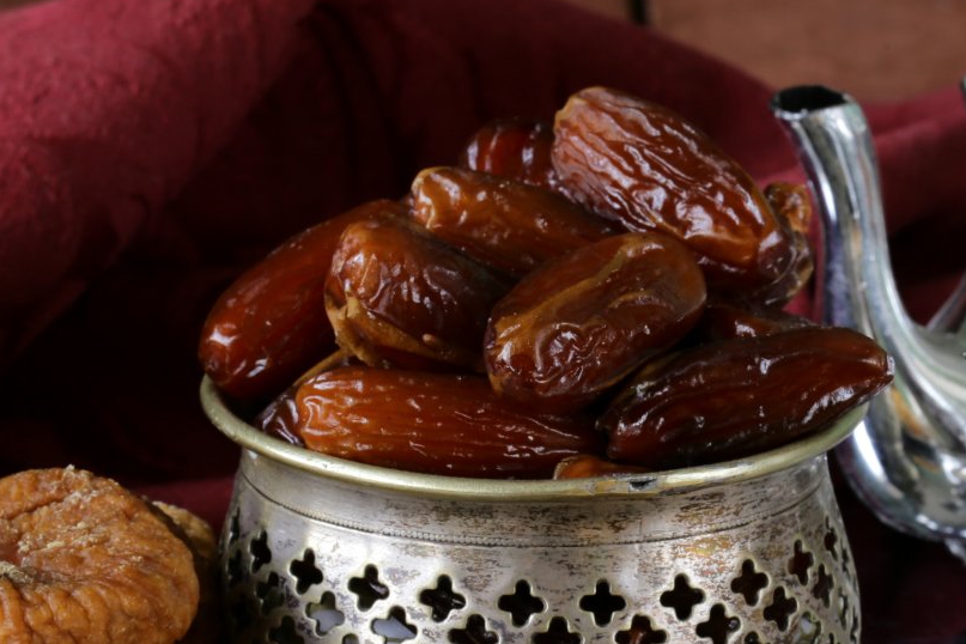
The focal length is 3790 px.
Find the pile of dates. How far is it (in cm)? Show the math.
Pixel: (546, 313)
Edges: (201, 340), (870, 340)
Span in pixels = 870 - 201 = 669 px
Physical span ≈ 8.9 cm
Depth = focal length × physical span / span in pixels = 3790 × 8.9 / 669 = 50.4 cm
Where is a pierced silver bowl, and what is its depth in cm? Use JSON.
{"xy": [523, 637], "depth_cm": 50.7}
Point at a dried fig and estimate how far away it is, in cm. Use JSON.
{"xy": [24, 584], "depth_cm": 50.5}
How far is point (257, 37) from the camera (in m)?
0.64
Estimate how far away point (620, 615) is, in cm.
50.6
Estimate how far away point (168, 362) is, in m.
0.65
